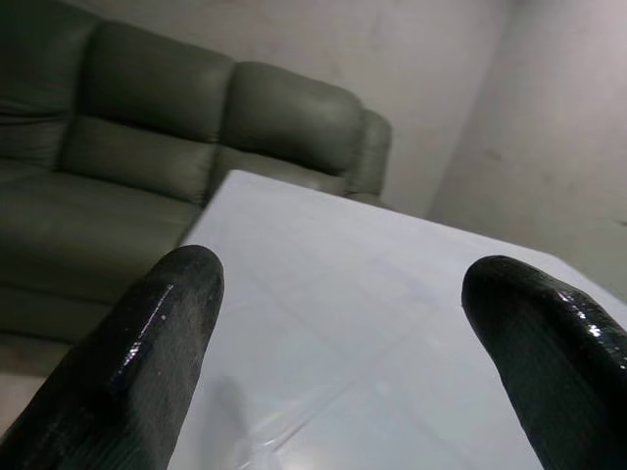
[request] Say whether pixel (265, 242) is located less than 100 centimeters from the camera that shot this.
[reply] yes
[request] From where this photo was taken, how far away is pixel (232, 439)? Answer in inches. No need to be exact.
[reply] 8 inches
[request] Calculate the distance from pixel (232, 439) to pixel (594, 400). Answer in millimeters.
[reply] 200 millimeters
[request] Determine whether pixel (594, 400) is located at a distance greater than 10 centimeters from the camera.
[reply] no
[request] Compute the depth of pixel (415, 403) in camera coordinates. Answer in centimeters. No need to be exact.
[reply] 29 centimeters
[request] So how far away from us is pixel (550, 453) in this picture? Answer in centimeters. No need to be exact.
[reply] 7 centimeters
